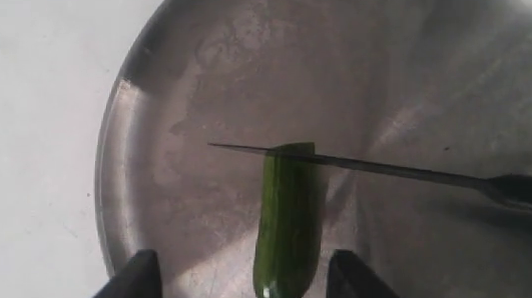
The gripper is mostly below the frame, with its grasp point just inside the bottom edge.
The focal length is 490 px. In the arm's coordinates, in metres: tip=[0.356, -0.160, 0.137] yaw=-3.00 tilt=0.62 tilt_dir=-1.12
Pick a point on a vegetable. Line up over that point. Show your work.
Vegetable: pixel (287, 249)
Going straight down, the gripper lands at: (288, 279)
Error right in the picture ≈ 0.000 m
Error up in the picture ≈ 0.012 m
Picture right, in the arm's axes = (cos(yaw), sin(yaw)) = (cos(-3.00), sin(-3.00)) = (-0.990, -0.141)
Picture up, in the arm's axes = (-sin(yaw), cos(yaw)) = (0.141, -0.990)
Move = error right × picture right + error up × picture up = 0.000 × (-0.990, -0.141) + 0.012 × (0.141, -0.990) = (0.002, -0.012) m
Target = tip + move = (0.356, -0.160) + (0.002, -0.012) = (0.358, -0.172) m
Length of the move = √(0.002² + (-0.012)²) = 0.012 m
Lined up to begin with (within 0.02 m)? 0.012 < 0.02, so yes
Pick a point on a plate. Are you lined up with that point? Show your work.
Plate: pixel (398, 51)
Going straight down, the gripper lands at: (288, 279)
Error right in the picture ≈ 0.054 m
Error up in the picture ≈ 0.108 m
Picture right, in the arm's axes = (cos(yaw), sin(yaw)) = (cos(-3.00), sin(-3.00)) = (-0.990, -0.141)
Picture up, in the arm's axes = (-sin(yaw), cos(yaw)) = (0.141, -0.990)
Move = error right × picture right + error up × picture up = 0.054 × (-0.990, -0.141) + 0.108 × (0.141, -0.990) = (-0.038, -0.115) m
Target = tip + move = (0.356, -0.160) + (-0.038, -0.115) = (0.318, -0.275) m
Length of the move = √((-0.038)² + (-0.115)²) = 0.121 m
Lined up (within 0.02 m)? 0.121 ≥ 0.02, so no
